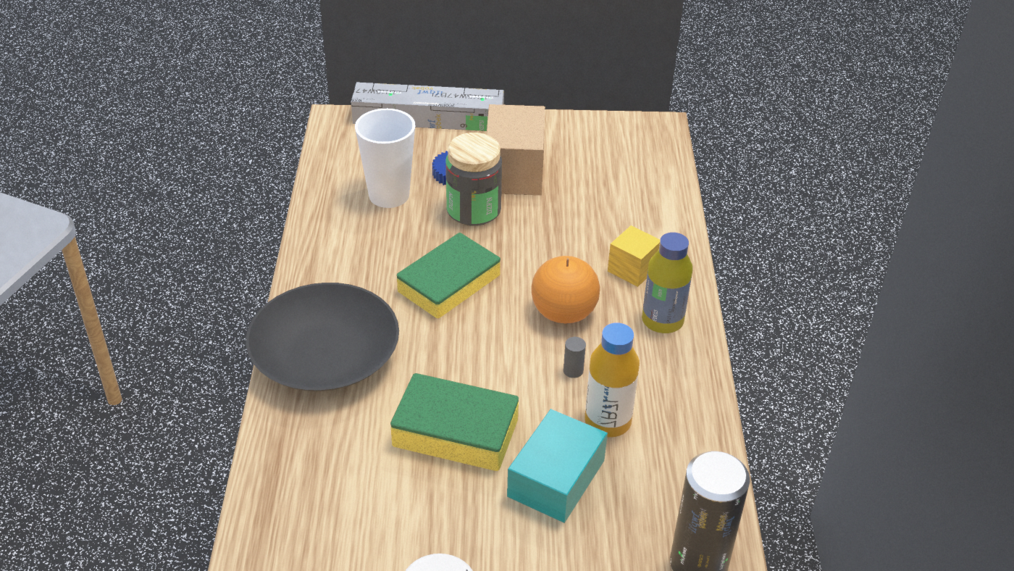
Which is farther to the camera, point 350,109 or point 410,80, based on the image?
point 410,80

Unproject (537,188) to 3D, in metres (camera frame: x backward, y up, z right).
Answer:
(-1.489, 0.119, 0.037)

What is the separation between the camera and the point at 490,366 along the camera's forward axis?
4.205 ft

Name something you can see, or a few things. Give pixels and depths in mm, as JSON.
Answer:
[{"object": "box", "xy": [429, 104], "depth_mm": 1573}, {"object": "jar", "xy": [474, 179], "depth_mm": 1396}]

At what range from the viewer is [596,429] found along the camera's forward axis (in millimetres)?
1163

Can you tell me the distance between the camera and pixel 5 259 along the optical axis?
81.01 inches

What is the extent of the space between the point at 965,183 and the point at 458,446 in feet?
2.577

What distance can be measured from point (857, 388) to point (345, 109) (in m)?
0.956

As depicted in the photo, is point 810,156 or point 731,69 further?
point 731,69

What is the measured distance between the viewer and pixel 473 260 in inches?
53.69

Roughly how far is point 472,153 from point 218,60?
2.168m

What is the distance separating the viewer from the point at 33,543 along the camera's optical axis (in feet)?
7.160

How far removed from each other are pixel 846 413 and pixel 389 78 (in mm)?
942

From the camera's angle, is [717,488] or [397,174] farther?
[397,174]

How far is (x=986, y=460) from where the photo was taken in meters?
1.456

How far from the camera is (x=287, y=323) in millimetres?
1307

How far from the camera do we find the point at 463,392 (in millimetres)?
1206

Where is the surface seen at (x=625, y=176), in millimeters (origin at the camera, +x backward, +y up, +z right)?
(-1529, 138, 150)
